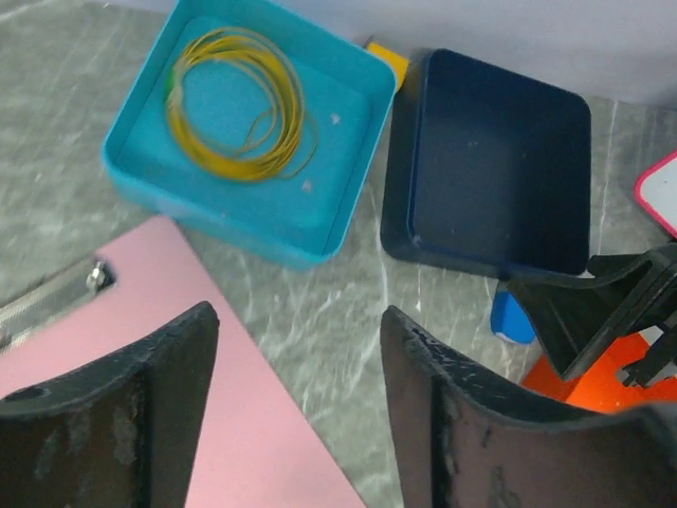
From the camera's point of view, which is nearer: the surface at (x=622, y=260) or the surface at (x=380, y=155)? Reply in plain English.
The surface at (x=622, y=260) is closest.
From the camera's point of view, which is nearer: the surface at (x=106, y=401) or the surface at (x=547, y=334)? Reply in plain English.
The surface at (x=106, y=401) is closest.
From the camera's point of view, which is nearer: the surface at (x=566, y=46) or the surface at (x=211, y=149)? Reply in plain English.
The surface at (x=211, y=149) is closest.
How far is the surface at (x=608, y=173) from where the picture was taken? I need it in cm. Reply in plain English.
53.0 centimetres from the camera.
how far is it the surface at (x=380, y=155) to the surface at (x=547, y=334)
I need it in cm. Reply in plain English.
approx 22.0 centimetres
